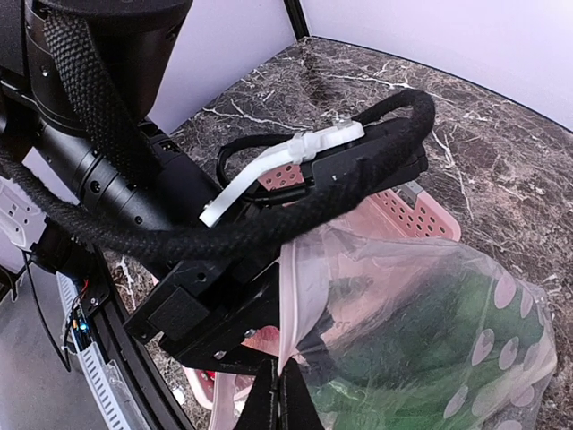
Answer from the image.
Depth-wise, of the point at (x=501, y=241) and the point at (x=133, y=186), the nearer is the point at (x=133, y=186).
The z-distance from the camera to the point at (x=187, y=353) is 12 cm.
The camera's distance to the point at (x=242, y=306) comes out to 12 cm.
The point at (x=172, y=328) lies at roughly 11 cm from the camera.
The image puts the point at (x=203, y=203) at a depth of 13 cm.
The point at (x=151, y=93) is at a depth of 10 cm.
